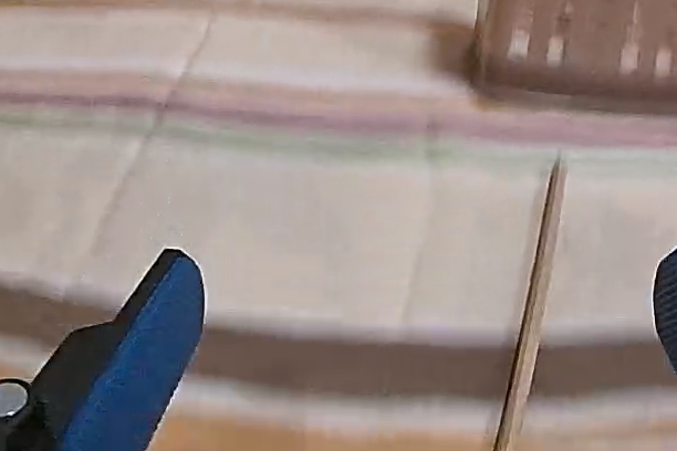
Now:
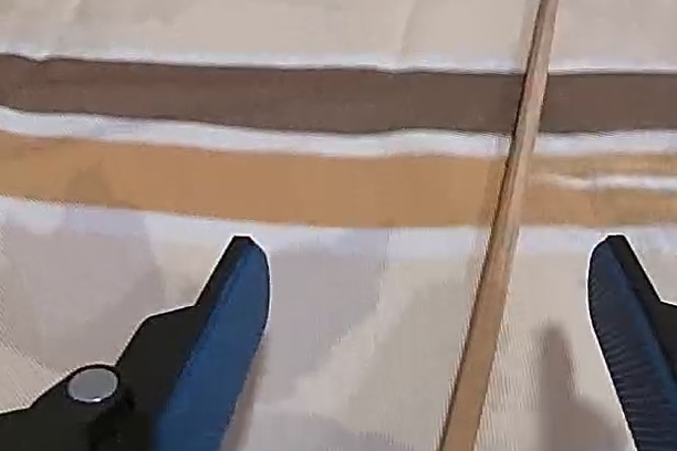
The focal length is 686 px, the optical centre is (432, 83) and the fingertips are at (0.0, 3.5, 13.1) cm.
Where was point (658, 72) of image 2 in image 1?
[641, 337]
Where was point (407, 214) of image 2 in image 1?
out of view
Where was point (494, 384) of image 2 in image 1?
out of view
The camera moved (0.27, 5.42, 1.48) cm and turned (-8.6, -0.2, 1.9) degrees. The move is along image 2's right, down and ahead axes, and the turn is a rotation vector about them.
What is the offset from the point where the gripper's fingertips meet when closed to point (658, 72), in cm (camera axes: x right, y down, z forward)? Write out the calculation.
In image 1: (641, 337)
Lens distortion: too large to triangulate
Depth by eye ≈ 21.9 cm
Right of the camera ≈ 7.5 cm
Down from the camera ≈ -0.4 cm
Offset = (right, down, depth) − fingertips = (7.5, -0.4, 21.9) − (0.0, 3.5, 13.1) = (7.5, -3.9, 8.8) cm
If I closed now, would that point be between the fingertips? no
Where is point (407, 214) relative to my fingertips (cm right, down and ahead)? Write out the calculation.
In image 1: out of view, so can't triangulate
Depth by eye ≈ 16.7 cm
Right of the camera = (x − centre x) × depth / focal length = (407 − 432) × 16.7 / 686 = -0.6 cm
Down from the camera = (y − centre y) × depth / focal length = (214 − 83) × 16.7 / 686 = 3.2 cm
Offset = (right, down, depth) − fingertips = (-0.6, 3.2, 16.7) − (0.0, 3.5, 13.1) = (-0.6, -0.3, 3.6) cm
If I closed now, would that point be between the fingertips? no
